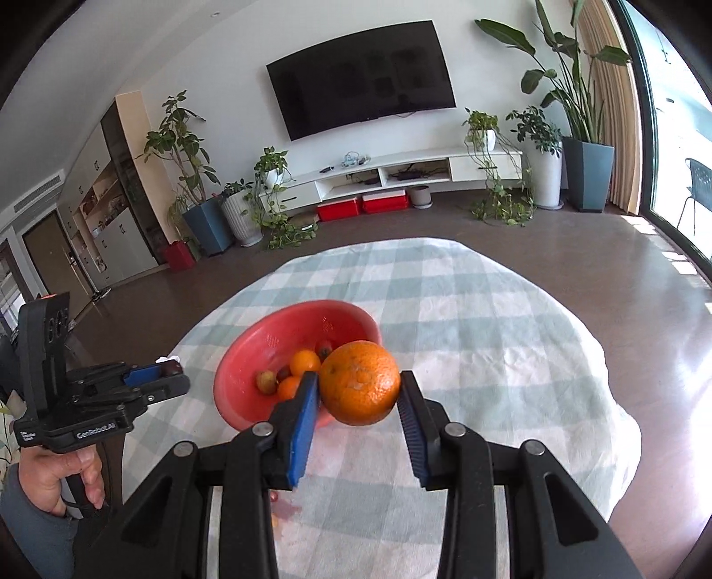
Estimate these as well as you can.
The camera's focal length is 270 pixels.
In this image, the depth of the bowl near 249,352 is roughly 336 mm.
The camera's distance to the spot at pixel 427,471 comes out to 67 mm.
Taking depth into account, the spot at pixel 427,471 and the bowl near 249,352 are 315 mm apart.
